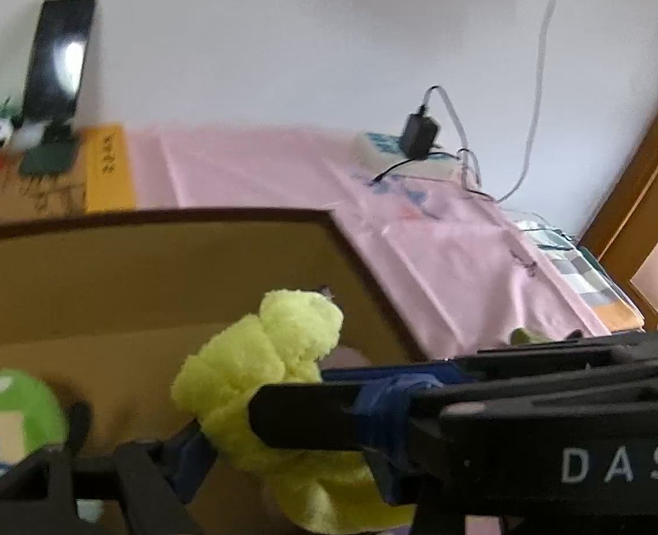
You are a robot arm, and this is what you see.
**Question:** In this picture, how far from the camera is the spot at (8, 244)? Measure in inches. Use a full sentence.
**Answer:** Looking through the camera, the spot at (8, 244) is about 8.3 in away.

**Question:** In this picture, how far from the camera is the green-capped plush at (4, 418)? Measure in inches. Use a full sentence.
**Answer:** Looking through the camera, the green-capped plush at (4, 418) is about 6.1 in away.

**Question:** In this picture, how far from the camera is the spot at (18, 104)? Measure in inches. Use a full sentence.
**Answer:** Looking through the camera, the spot at (18, 104) is about 15.6 in away.

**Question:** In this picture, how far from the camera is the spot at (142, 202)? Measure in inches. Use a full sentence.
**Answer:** Looking through the camera, the spot at (142, 202) is about 16.7 in away.

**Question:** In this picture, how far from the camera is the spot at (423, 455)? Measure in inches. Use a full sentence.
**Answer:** Looking through the camera, the spot at (423, 455) is about 3.1 in away.

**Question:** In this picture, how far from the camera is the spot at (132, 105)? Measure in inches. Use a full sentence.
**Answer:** Looking through the camera, the spot at (132, 105) is about 20.9 in away.

